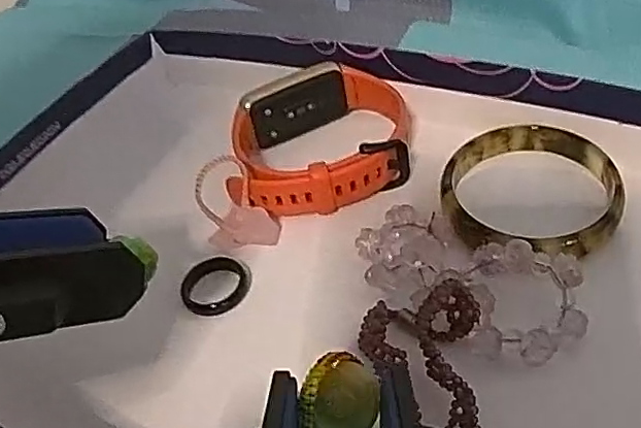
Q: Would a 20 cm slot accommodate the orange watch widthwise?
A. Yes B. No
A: A.
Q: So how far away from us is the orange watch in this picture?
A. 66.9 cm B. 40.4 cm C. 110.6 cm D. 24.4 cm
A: D.
